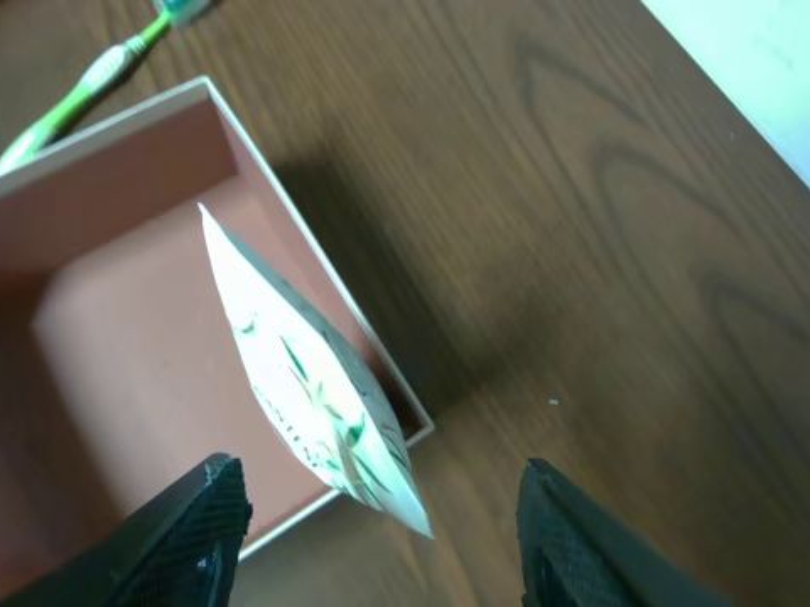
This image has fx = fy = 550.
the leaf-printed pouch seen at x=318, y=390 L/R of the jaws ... Left.
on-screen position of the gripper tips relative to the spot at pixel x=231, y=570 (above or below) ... Above.
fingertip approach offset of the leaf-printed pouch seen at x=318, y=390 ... 5.4 cm.
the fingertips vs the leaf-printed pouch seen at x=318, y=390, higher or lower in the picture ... Lower.
